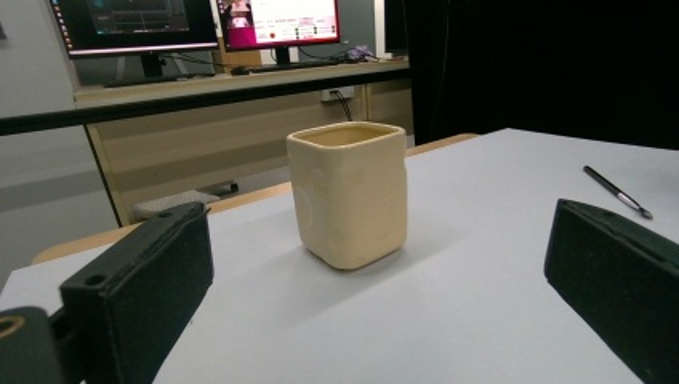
Question: Which is closer to the camera if you compare the cup at x=348, y=192 and the brush at x=617, y=192?
Answer: the cup

Question: How far apart, point to point, are the brush at x=617, y=192 and the cup at x=348, y=192?
Answer: 32.5 centimetres

Question: Quick check: width of the cup at x=348, y=192?
Answer: 9.6 centimetres

